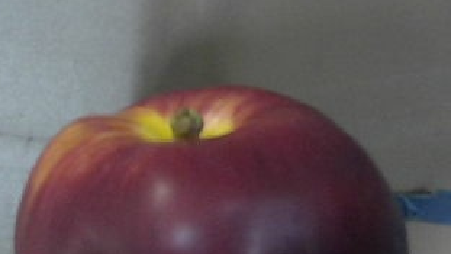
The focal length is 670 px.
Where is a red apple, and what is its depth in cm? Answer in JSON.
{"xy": [212, 243], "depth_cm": 11.4}
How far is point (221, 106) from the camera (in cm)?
15.3
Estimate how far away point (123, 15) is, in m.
0.173
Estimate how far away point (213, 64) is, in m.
0.173
